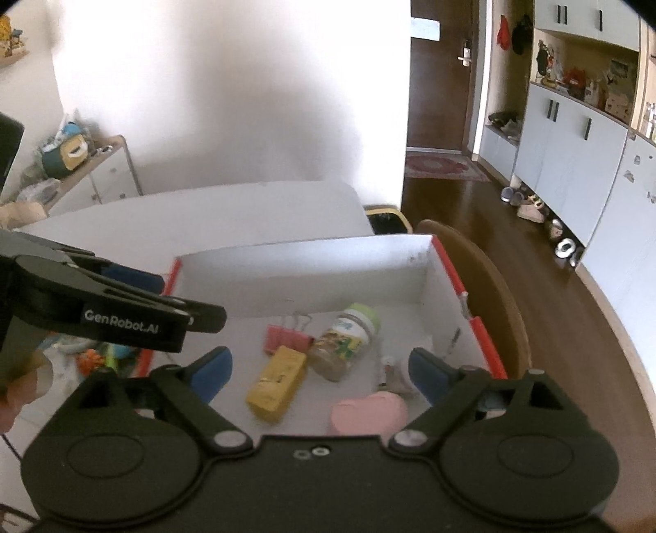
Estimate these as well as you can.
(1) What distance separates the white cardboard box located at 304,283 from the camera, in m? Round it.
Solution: 0.35 metres
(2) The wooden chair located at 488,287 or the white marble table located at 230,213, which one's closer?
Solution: the wooden chair
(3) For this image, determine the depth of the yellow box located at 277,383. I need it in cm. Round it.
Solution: 28 centimetres
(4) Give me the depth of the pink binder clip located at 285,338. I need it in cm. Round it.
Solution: 33 centimetres
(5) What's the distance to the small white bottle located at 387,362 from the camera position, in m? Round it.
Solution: 0.31 metres
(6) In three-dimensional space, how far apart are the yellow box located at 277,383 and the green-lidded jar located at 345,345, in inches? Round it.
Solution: 3 inches
